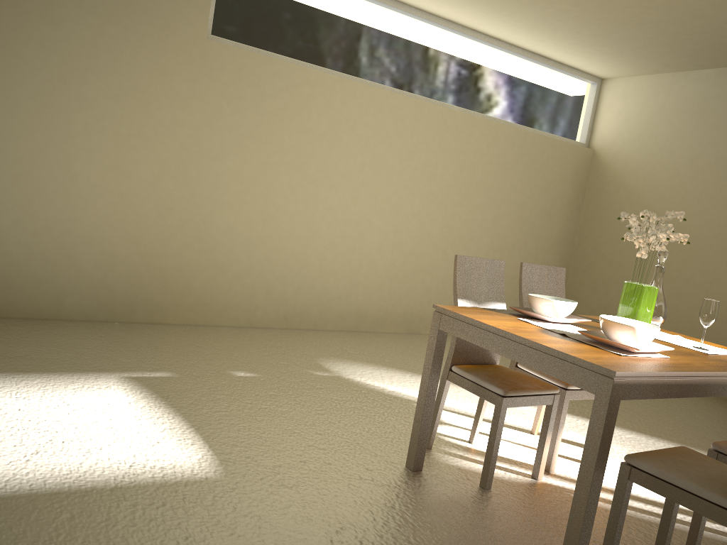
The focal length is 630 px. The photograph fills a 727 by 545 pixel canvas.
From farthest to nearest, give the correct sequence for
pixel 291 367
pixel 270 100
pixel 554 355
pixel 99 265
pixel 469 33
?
pixel 469 33 → pixel 270 100 → pixel 99 265 → pixel 291 367 → pixel 554 355

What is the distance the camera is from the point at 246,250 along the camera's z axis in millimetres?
5170

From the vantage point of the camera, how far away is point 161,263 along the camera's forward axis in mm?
4839

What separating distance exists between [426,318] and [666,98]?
10.9 ft

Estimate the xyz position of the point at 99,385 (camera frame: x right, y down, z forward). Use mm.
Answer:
(-1415, 608, 3378)

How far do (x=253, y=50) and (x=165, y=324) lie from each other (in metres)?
2.28

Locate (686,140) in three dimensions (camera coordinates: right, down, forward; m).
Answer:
(3.16, -1.29, 6.16)

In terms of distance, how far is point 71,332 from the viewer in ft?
14.1

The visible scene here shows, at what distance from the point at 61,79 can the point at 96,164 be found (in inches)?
23.6

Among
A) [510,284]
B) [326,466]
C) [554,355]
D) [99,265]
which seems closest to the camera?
[554,355]

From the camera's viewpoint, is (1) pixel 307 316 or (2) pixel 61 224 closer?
(2) pixel 61 224

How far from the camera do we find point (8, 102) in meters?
4.14

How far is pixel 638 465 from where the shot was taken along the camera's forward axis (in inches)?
86.7

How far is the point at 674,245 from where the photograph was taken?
6175 mm

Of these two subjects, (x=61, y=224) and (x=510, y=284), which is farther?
(x=510, y=284)

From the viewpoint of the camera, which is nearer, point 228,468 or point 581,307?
point 228,468

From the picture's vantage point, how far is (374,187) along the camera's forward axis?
569 centimetres

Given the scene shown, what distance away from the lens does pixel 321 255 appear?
554 centimetres

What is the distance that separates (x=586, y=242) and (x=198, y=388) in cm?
498

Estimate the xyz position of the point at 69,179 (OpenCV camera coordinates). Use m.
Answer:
(-2.06, -0.65, 4.41)

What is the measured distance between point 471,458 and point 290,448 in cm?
95

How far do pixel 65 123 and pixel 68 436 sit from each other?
2500 mm

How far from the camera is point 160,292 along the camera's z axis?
4.88 m
